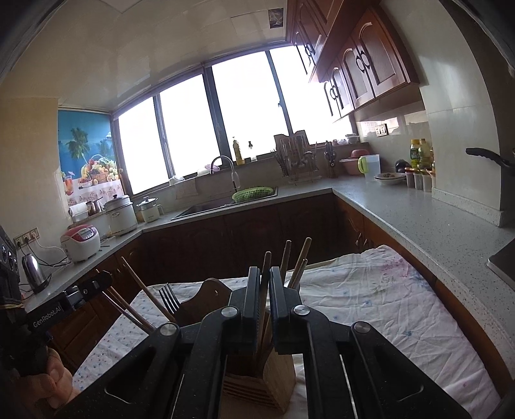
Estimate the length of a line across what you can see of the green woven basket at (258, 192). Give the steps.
Physical size ≈ 29.3 cm
Edges: (232, 198), (273, 189)
Size in the image = √((273 - 232)² + (198 - 189)²) = 42 px
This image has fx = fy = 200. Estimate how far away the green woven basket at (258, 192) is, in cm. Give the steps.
Depth = focal length × physical size / size in the image = 200 × 29.3 / 42 = 139.5 cm
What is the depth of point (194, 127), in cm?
178.4
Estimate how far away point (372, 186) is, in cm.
94.1
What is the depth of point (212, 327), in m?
0.066
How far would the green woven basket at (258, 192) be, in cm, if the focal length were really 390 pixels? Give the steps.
Depth = focal length × physical size / size in the image = 390 × 29.3 / 42 = 272.1 cm
